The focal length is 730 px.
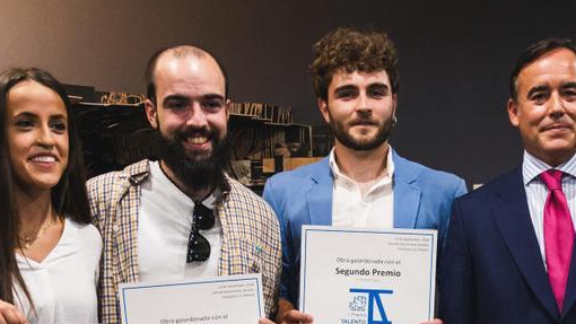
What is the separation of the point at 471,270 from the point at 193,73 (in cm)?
101

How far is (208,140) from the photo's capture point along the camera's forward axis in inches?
87.8

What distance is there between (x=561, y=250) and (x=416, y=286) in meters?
0.43

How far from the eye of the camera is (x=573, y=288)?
1.96m

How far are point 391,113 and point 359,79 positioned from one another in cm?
16

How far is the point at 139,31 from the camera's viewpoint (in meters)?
4.22

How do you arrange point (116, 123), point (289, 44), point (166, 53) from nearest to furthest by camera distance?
1. point (166, 53)
2. point (116, 123)
3. point (289, 44)

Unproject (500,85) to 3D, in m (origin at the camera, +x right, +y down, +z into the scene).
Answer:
(1.11, -0.40, 3.79)

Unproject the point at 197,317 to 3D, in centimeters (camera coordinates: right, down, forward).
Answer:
(-25, 42, 198)

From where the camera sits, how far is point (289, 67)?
13.3 feet

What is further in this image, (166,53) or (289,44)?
(289,44)

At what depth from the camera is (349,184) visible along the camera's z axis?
247 cm

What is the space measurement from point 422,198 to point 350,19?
1814 millimetres

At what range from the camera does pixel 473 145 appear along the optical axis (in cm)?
380

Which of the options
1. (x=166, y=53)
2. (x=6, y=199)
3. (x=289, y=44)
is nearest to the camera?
(x=6, y=199)

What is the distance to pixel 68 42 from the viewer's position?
4318 mm

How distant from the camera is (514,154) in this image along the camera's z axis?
3.74 meters

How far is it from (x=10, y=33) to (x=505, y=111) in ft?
9.42

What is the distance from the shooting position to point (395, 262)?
211 centimetres

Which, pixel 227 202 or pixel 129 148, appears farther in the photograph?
pixel 129 148

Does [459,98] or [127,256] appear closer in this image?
[127,256]

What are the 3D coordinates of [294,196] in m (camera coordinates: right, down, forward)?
(0.02, 0.12, 2.48)

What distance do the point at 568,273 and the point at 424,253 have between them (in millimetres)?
404
